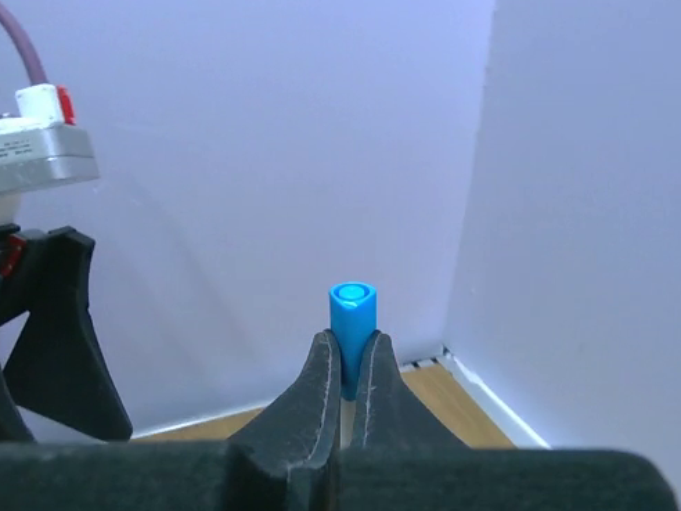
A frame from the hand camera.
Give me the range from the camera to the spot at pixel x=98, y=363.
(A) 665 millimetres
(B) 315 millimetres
B
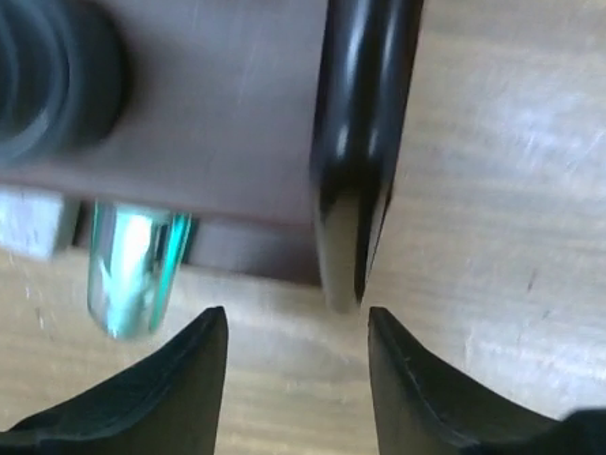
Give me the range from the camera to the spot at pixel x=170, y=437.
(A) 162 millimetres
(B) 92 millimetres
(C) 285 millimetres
B
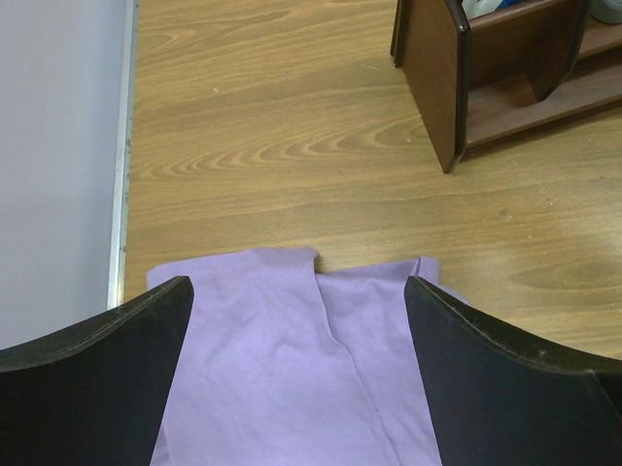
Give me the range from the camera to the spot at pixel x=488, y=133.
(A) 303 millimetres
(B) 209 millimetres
A
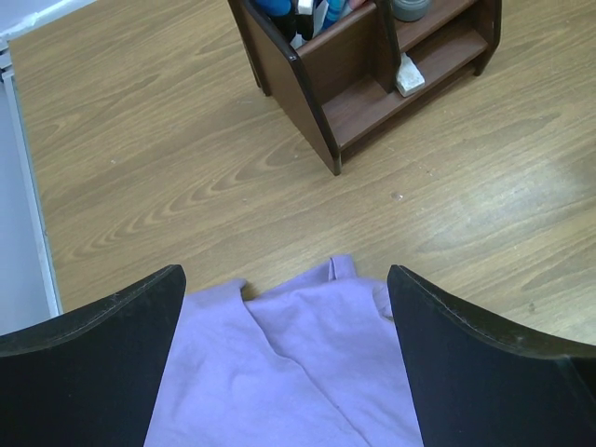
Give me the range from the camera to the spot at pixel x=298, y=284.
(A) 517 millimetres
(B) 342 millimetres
B
